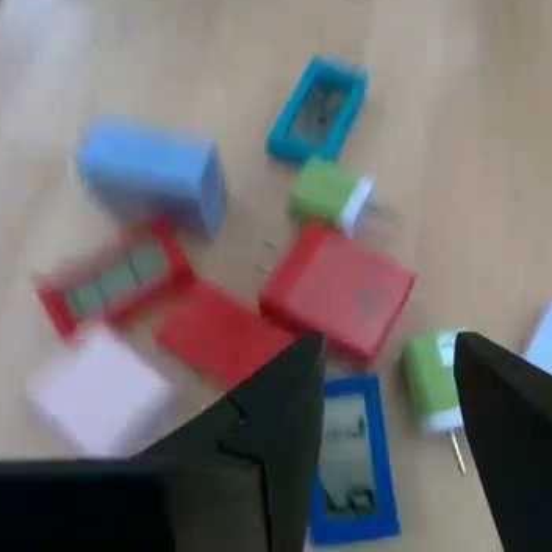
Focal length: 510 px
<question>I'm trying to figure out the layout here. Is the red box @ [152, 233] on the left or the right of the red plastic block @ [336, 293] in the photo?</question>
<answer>left</answer>
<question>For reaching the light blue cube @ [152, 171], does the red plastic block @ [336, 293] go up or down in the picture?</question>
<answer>up</answer>
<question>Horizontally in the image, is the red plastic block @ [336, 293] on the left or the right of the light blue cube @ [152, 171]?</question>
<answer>right</answer>
